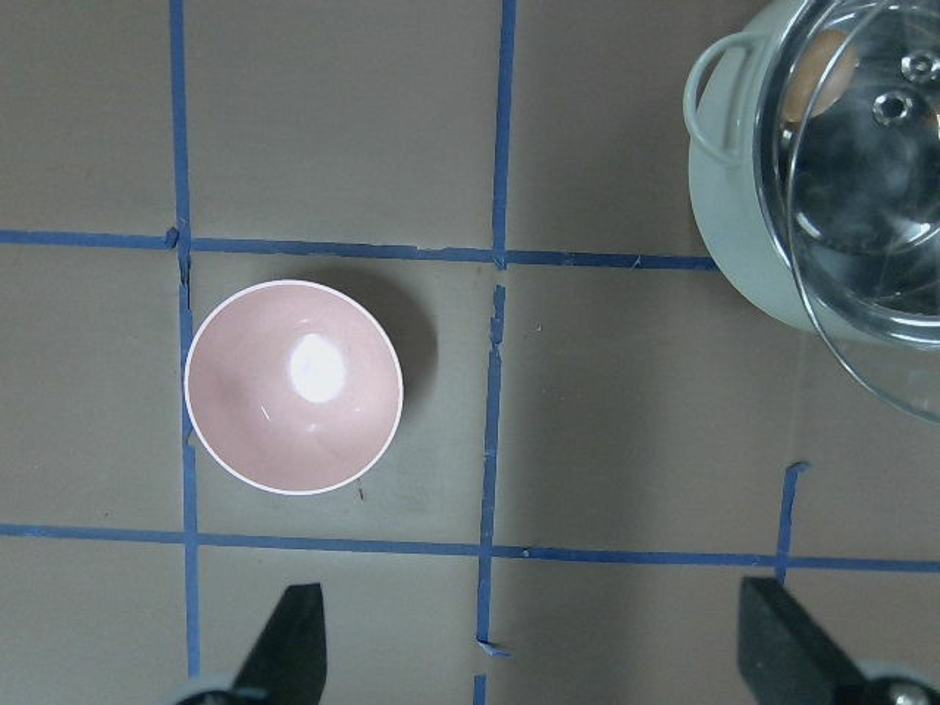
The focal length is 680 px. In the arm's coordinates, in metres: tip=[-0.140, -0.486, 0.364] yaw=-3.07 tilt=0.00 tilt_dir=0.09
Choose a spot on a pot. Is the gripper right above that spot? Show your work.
Pot: at (824, 172)
Going straight down, the gripper lands at: (495, 374)
Error right in the image ≈ 0.225 m
Error up in the image ≈ 0.139 m
Image right, in the arm's axes = (cos(yaw), sin(yaw)) = (cos(-3.07), sin(-3.07)) = (-0.997, -0.072)
Image up, in the arm's axes = (-sin(yaw), cos(yaw)) = (0.072, -0.997)
Move = error right × image right + error up × image up = 0.225 × (-0.997, -0.072) + 0.139 × (0.072, -0.997) = (-0.214, -0.155) m
Goal = tip + move = (-0.140, -0.486) + (-0.214, -0.155) = (-0.354, -0.641) m
Distance to move = √((-0.214)² + (-0.155)²) = 0.264 m
Lined up (within 0.02 m)? 0.264 ≥ 0.02, so no
